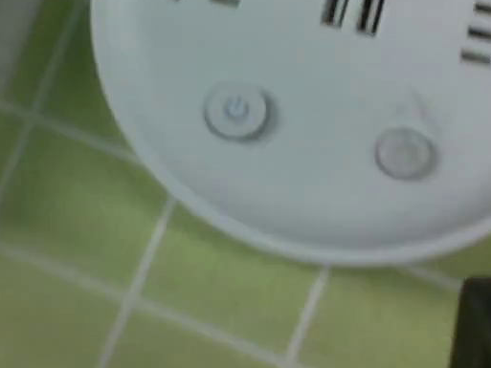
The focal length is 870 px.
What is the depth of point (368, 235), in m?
0.212
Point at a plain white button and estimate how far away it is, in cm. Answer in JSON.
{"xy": [234, 109], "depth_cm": 21.1}
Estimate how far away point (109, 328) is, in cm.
24.5
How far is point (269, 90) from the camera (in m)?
0.213
